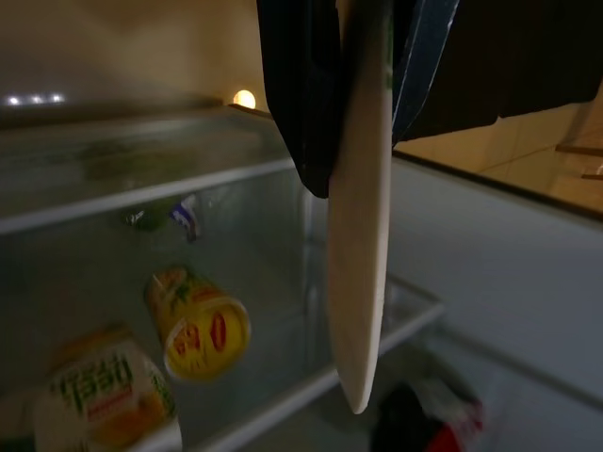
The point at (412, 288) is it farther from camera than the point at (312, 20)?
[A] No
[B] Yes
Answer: B
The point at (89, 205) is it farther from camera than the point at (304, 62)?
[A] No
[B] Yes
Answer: B
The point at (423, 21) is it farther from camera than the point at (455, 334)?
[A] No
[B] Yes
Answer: A
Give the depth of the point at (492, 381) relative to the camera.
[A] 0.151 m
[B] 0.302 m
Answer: B
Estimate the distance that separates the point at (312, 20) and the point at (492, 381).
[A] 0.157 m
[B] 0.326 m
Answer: B
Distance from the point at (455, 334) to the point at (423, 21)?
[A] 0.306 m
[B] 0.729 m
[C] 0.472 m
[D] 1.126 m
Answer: A
